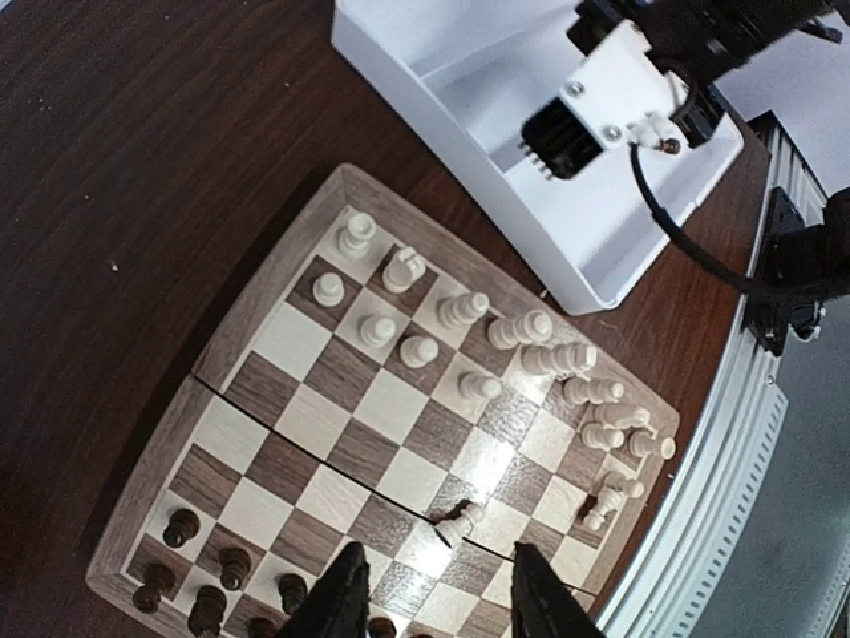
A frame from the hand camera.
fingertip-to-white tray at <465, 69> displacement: Right by 1.6 centimetres, up by 14.2 centimetres and forward by 27.8 centimetres.
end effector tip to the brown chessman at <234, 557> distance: 15.8 centimetres.
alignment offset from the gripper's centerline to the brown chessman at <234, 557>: Left by 10.5 centimetres and down by 9.8 centimetres.
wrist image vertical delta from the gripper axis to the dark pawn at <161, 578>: Down by 10.0 centimetres.
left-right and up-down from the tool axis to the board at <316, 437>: Left by 6.3 centimetres and down by 5.2 centimetres.
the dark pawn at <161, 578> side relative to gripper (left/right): Left.
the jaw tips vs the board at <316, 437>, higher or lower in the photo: Lower.
